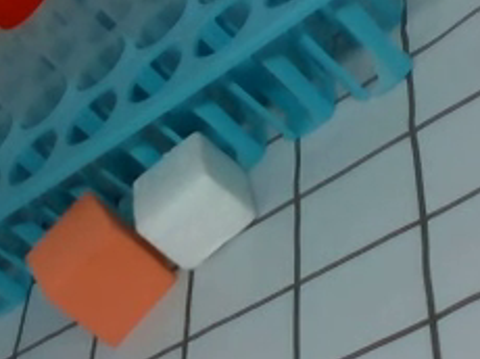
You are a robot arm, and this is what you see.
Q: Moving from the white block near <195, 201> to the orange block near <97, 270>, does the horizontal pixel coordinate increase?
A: no
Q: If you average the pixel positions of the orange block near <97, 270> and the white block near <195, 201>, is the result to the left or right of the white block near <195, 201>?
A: left
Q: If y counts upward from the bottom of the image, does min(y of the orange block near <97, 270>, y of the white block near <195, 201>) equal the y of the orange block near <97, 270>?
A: yes
